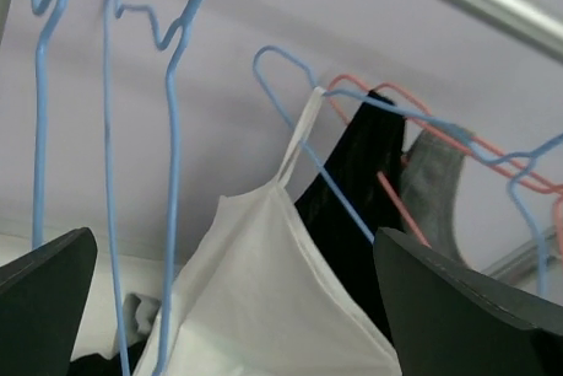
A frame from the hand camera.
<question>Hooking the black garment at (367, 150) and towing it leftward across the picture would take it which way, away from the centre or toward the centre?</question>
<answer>toward the centre</answer>
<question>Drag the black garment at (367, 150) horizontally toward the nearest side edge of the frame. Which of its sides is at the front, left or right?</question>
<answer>right</answer>
